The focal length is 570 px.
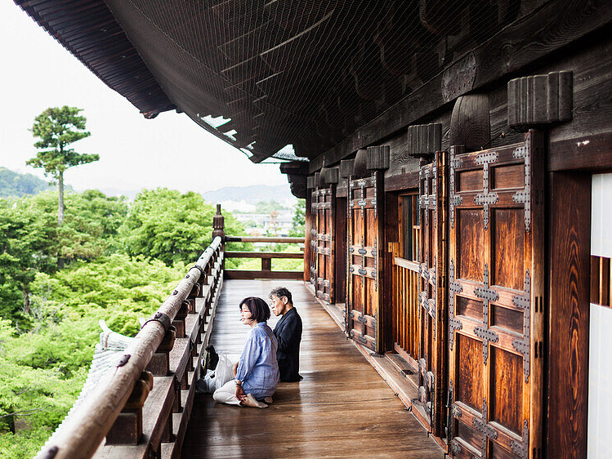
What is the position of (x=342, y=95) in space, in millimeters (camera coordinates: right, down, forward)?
(281, -1052, 4512)

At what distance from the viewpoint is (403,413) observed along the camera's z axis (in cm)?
387

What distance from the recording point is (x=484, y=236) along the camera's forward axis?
2830 millimetres

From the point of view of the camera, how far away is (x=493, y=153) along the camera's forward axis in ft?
8.80

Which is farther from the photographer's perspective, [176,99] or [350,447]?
[176,99]

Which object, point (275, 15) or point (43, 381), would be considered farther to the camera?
point (43, 381)

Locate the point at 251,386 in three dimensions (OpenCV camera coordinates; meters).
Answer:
(-0.38, 1.09, 3.95)

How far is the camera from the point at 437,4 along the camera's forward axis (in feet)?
8.43

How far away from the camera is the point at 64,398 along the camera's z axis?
13125mm

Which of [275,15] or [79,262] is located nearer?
[275,15]

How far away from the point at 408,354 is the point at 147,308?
13481mm

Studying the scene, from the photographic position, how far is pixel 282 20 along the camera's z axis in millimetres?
2875

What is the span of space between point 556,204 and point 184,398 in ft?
7.02

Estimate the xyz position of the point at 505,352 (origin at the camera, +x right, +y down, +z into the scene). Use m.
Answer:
(0.90, 0.56, 2.70)

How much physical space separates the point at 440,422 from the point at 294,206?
47161mm

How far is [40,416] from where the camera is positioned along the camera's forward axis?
44.4 feet

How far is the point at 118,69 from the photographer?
6.32 meters

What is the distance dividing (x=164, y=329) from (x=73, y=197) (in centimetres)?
2895

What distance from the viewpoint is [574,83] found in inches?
88.7

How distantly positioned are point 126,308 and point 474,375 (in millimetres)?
15537

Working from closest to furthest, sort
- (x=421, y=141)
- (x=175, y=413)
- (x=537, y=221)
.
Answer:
1. (x=537, y=221)
2. (x=175, y=413)
3. (x=421, y=141)

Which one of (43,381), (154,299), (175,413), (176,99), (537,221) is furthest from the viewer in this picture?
(154,299)

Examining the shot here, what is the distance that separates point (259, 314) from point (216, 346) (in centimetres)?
171
